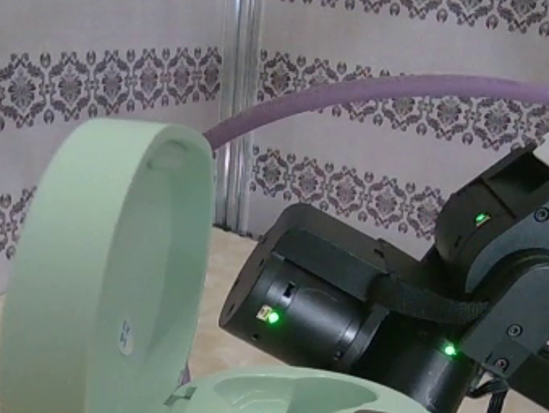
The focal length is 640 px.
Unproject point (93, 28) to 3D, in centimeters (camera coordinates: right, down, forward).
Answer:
(-19.0, -18.6, 70.3)

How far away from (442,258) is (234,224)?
685mm

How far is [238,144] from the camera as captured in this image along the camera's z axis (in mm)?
917

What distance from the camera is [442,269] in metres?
0.310

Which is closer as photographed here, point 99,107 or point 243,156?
point 99,107

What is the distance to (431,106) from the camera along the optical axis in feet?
2.611

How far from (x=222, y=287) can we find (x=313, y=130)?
27.8 cm

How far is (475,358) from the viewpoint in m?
0.267

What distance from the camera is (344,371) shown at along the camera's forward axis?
0.285 metres

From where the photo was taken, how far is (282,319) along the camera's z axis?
279 mm

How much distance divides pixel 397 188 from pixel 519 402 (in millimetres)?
354

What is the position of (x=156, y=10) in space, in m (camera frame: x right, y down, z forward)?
(-0.137, -0.226, 0.777)

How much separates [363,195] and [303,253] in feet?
1.973

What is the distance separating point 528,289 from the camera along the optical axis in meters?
0.252

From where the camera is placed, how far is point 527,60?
0.725 m

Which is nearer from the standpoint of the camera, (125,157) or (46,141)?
(125,157)

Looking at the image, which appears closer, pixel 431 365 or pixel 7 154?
pixel 431 365

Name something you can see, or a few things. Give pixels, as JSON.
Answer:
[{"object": "lid", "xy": [107, 311]}]
